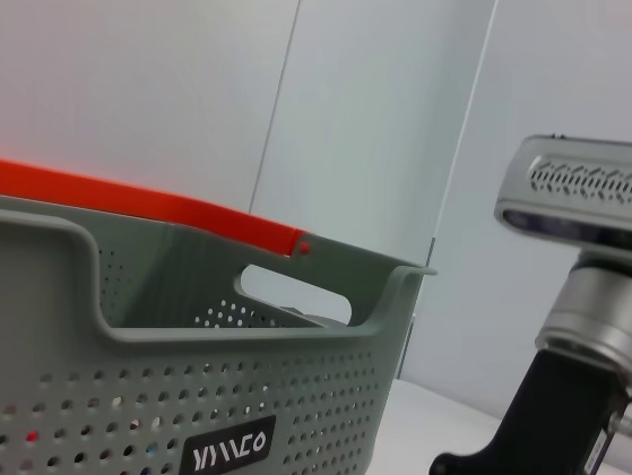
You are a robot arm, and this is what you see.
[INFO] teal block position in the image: Not in this picture.
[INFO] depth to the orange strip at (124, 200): 21.0 inches.
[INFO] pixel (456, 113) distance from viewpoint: 36.5 inches.
